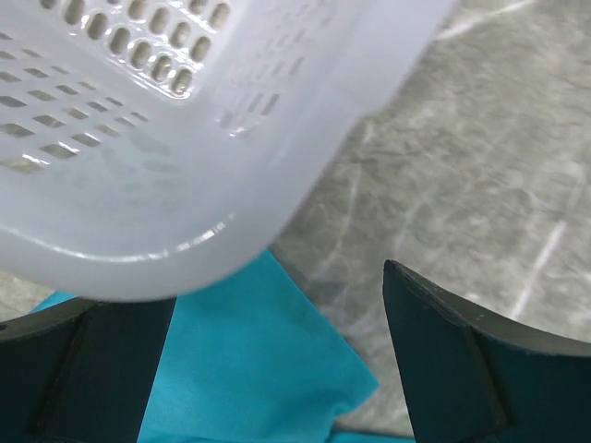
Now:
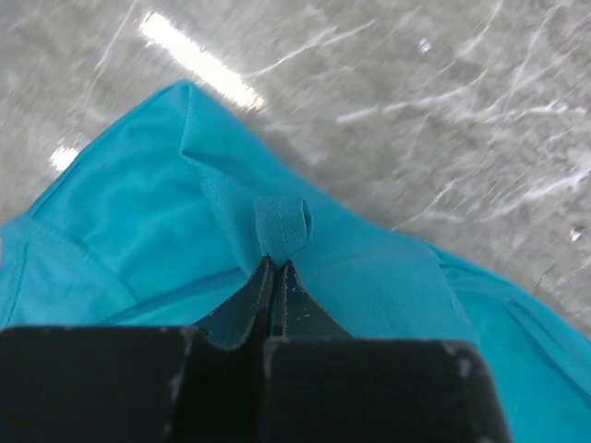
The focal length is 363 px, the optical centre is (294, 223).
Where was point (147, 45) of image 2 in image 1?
out of view
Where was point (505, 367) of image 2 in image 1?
out of view
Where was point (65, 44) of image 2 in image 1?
out of view
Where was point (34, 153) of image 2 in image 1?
out of view
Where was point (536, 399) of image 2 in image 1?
out of view
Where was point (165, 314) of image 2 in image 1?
out of view
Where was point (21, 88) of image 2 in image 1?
out of view
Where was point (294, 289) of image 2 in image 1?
on the gripper
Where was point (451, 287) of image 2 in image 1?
out of view
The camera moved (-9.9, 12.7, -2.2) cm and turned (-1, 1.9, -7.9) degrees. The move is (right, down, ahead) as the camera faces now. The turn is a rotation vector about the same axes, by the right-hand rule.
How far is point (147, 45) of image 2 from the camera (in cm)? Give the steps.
Same point in image 1: out of view, so can't triangulate
Depth: about 18.7 cm
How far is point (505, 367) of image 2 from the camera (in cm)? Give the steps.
Same point in image 1: out of view, so can't triangulate
Depth: about 26.6 cm
